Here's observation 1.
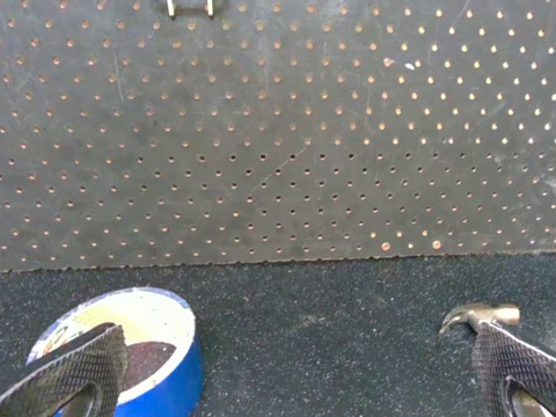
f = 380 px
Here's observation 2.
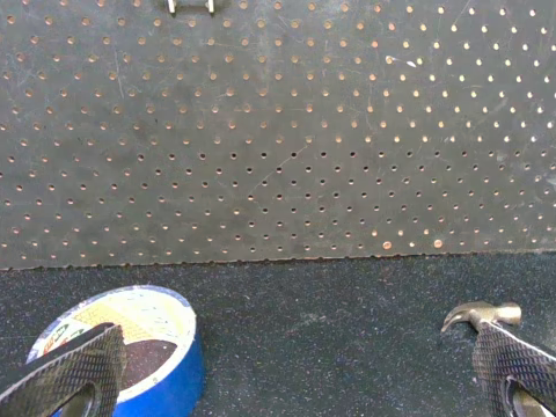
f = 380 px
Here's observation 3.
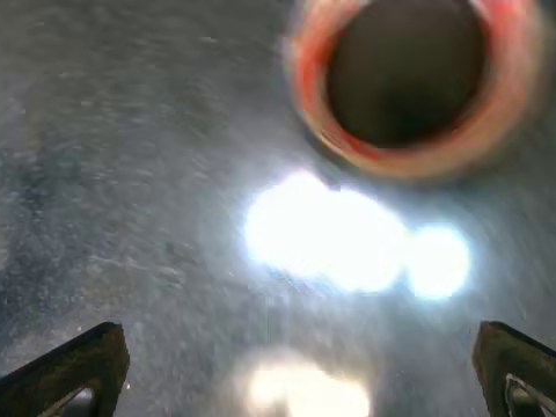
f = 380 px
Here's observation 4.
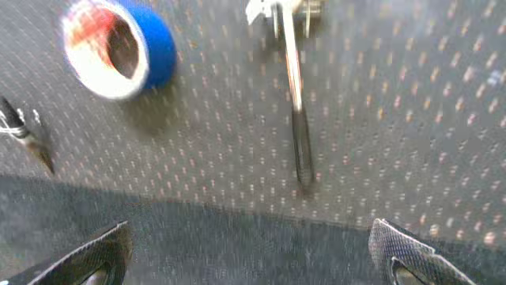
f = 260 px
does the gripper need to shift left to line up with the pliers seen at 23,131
Yep

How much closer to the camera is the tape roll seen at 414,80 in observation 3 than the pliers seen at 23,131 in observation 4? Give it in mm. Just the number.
172

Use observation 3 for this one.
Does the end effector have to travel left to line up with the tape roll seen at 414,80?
Nope

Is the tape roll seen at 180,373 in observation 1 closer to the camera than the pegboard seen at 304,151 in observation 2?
Yep

